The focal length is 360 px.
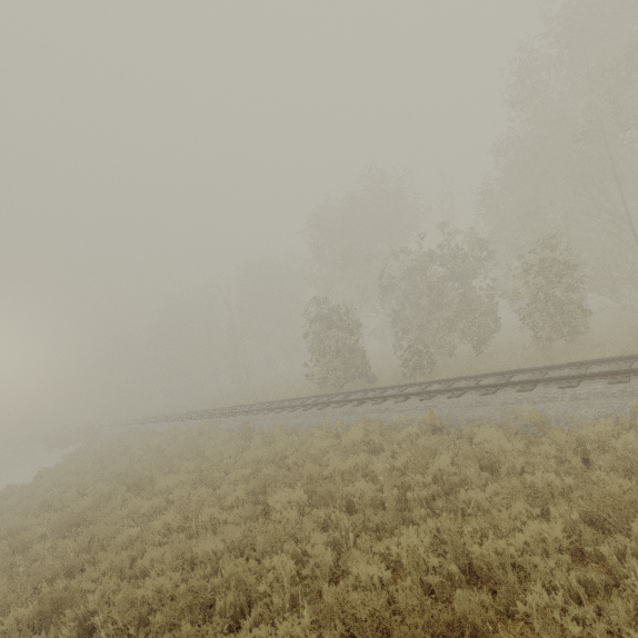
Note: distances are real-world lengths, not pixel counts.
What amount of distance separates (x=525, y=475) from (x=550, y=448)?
165 centimetres

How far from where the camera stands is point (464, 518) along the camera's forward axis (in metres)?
5.96

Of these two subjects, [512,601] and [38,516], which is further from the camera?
[38,516]

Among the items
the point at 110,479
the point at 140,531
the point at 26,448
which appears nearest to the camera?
the point at 140,531

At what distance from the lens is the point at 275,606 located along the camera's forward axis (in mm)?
4518

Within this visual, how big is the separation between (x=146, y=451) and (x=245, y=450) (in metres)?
7.60

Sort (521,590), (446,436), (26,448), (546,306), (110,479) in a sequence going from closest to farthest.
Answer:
(521,590)
(446,436)
(110,479)
(546,306)
(26,448)

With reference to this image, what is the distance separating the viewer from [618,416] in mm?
7291

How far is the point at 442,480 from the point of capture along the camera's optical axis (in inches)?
291

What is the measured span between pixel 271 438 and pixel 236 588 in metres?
8.19

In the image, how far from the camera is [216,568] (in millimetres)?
6090

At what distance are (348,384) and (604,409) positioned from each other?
15723 mm

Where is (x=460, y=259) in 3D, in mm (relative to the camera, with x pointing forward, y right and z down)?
(18154, 7093, -2967)

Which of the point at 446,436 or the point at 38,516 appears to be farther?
the point at 38,516

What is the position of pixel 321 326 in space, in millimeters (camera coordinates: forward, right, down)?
(21212, 136, 453)

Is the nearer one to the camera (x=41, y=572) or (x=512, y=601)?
(x=512, y=601)

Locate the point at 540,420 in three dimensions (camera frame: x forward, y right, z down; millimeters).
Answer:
(8193, 5028, 2322)

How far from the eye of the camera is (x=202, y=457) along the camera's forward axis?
14126 mm

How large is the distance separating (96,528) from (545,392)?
11.7 m

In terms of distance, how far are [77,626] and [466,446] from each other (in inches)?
300

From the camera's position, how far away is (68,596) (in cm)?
559

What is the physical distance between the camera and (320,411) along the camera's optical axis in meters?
14.7
